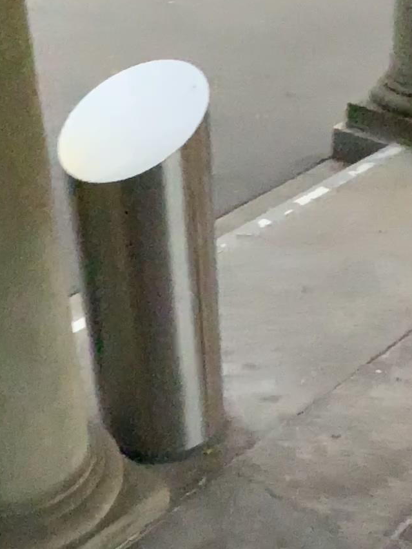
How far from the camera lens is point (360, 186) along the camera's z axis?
4.41m

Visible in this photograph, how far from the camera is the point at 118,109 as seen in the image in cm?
259

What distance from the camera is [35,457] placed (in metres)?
2.42

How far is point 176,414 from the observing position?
2817mm

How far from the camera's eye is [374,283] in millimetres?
3731

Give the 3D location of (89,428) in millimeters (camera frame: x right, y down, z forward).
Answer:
(-295, 388, 2567)

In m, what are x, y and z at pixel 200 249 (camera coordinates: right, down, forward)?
(-0.01, -0.06, 2.68)

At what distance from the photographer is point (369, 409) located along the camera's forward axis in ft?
10.2

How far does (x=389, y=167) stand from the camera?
4562mm

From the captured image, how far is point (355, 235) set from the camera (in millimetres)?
4046

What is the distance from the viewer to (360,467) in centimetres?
286
